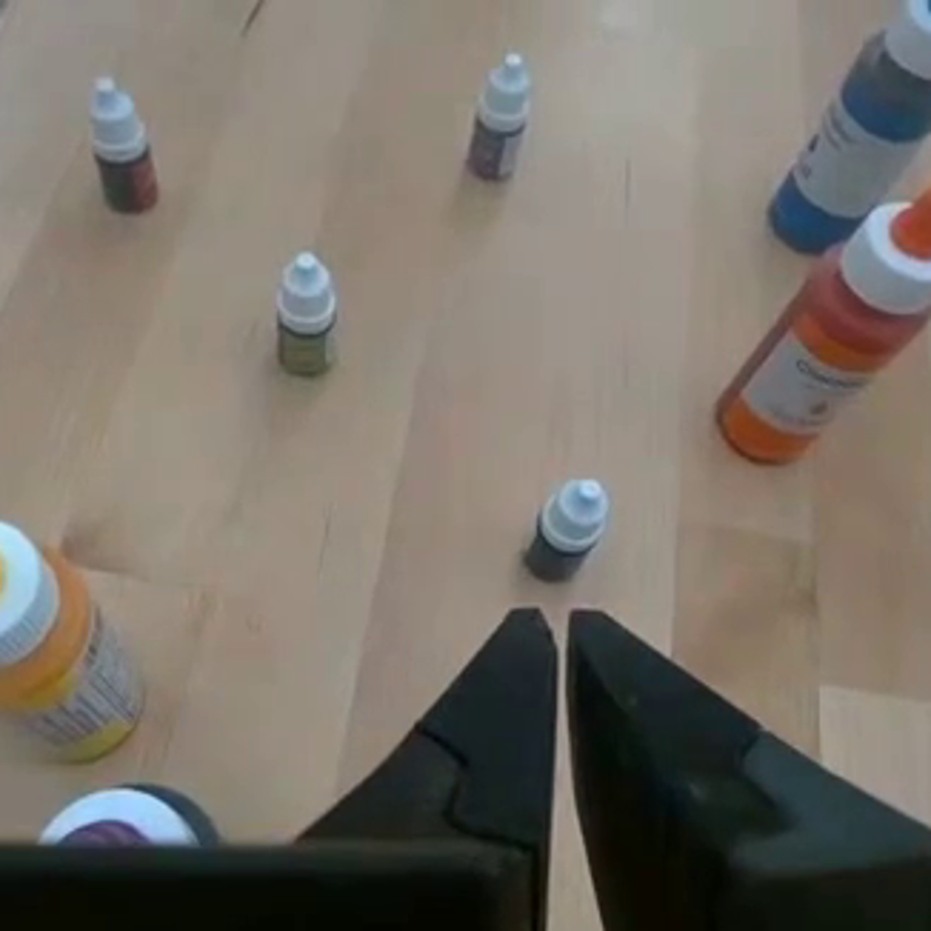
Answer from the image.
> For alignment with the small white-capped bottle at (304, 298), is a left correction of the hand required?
Yes.
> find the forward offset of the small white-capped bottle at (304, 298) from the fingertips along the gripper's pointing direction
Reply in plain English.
For the fingertips to be even with the small white-capped bottle at (304, 298), the arm must advance 19.0 centimeters.
